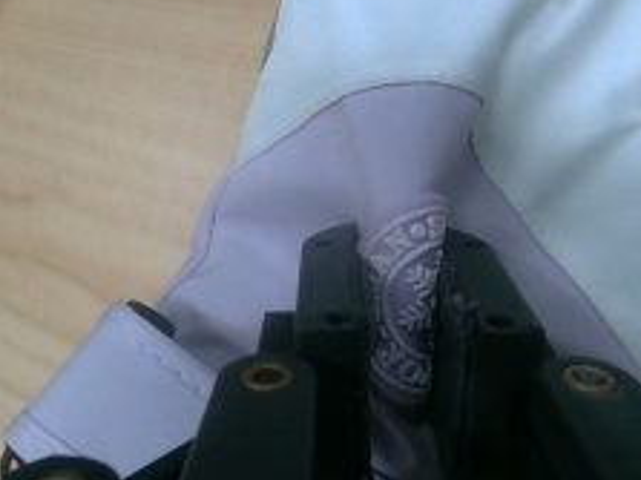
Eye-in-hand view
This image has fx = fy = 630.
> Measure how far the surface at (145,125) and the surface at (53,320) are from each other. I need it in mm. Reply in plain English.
Close to 59 mm.
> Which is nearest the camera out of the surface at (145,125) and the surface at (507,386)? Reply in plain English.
The closer one is the surface at (507,386).
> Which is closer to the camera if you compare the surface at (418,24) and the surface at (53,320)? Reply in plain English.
Looks like the surface at (418,24).
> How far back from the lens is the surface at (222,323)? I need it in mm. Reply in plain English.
The surface at (222,323) sits about 126 mm away.
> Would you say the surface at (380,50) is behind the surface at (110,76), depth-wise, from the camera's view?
No
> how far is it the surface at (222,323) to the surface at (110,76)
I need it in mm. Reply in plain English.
Estimated: 98 mm.
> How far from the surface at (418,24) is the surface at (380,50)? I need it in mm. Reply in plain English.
Around 8 mm.
